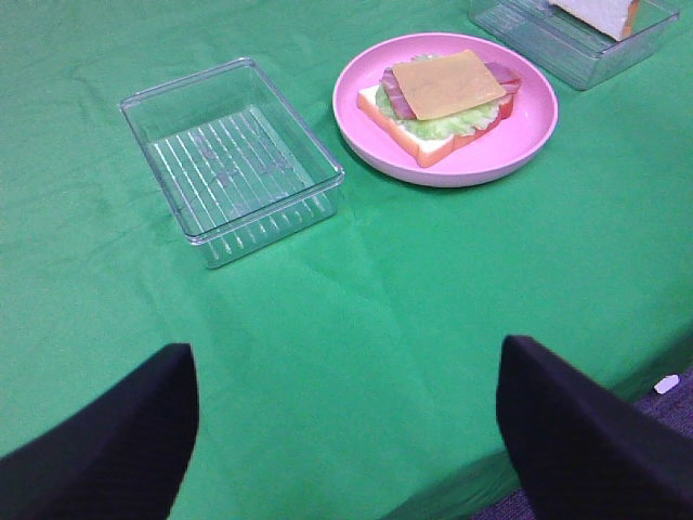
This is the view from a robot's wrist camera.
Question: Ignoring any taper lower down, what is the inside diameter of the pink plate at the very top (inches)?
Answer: about 7.9 inches

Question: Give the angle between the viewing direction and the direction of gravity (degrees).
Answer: about 35 degrees

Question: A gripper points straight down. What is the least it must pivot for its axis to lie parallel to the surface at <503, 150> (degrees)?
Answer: about 84 degrees

